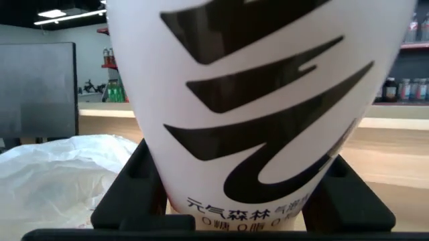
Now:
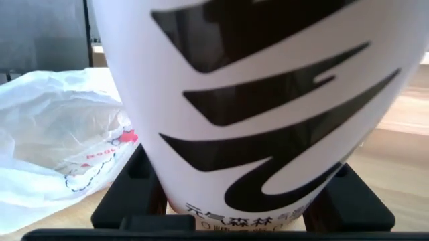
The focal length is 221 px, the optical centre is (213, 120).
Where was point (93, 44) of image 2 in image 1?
[80, 108]
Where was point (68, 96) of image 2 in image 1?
[52, 165]
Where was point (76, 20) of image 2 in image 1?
[64, 87]
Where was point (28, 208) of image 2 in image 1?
out of view
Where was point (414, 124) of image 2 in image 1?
[381, 175]
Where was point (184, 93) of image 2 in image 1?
moved
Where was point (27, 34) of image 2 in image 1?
[14, 100]
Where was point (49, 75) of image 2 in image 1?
[35, 148]
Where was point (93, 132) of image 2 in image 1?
[75, 200]
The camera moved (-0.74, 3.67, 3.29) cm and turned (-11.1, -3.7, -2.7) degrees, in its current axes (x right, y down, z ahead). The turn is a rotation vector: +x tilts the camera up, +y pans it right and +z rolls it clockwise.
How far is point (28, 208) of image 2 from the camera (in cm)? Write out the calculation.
Match in image 1: out of view, so can't triangulate
Estimated depth ≈ 26.9 cm
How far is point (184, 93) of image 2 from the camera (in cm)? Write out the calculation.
Match in image 1: it moved, so can't triangulate
Estimated depth ≈ 4.7 cm
